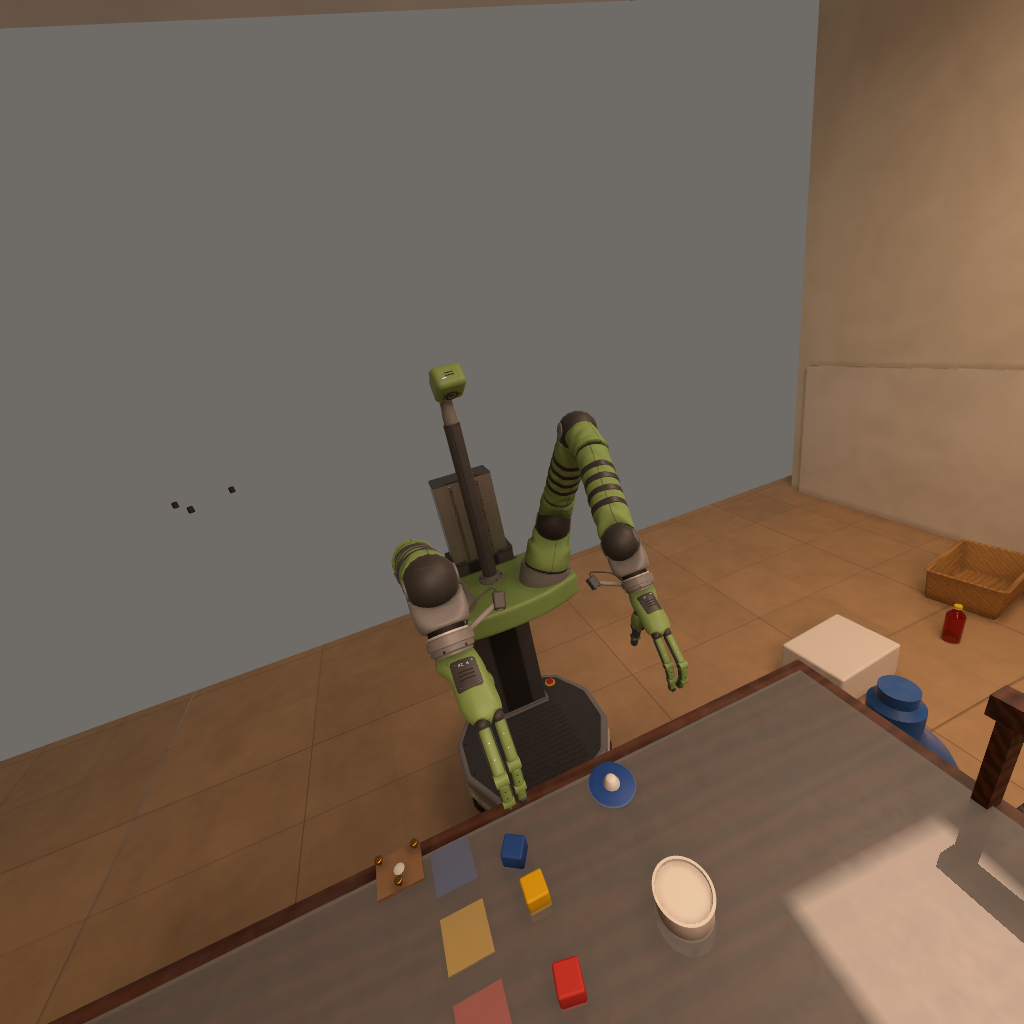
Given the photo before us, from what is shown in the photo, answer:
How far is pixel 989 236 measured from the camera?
2.250 meters

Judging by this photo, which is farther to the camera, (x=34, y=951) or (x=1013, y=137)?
(x=1013, y=137)

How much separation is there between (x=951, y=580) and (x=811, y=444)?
154.9cm

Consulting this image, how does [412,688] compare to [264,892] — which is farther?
[412,688]

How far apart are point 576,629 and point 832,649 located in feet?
4.239

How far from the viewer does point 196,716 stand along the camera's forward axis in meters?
2.698

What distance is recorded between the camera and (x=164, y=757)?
8.018ft

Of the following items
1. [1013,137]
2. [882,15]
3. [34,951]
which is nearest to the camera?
[34,951]

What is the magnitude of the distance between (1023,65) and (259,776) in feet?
16.148

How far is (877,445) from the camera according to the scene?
3.043m

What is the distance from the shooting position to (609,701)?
2.189 metres

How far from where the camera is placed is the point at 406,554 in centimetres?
69.5

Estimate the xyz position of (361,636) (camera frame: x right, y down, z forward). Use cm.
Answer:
(-107.2, 88.7, 311.5)

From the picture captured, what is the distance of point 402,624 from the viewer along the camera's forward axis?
314.9cm

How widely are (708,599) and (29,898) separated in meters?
3.575

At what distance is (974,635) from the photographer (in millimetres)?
2113

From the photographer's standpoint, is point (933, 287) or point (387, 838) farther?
point (933, 287)

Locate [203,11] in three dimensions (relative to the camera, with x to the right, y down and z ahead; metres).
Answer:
(-1.267, -2.056, 1.797)

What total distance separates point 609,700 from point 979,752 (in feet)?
4.542

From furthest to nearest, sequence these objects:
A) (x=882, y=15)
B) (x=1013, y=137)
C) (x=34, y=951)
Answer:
(x=882, y=15) → (x=1013, y=137) → (x=34, y=951)

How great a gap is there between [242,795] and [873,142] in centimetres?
496.2

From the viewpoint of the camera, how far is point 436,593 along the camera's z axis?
0.577 metres

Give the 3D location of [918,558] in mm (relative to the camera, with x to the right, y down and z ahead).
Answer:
(2501, 286, 2690)
